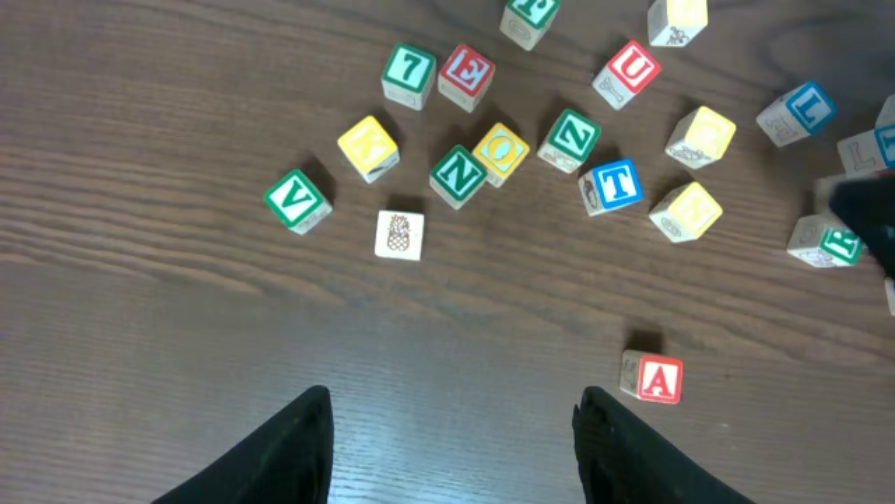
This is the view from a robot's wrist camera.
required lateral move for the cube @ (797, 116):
Right.
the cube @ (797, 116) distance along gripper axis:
265 mm.
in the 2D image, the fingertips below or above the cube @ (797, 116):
Below.
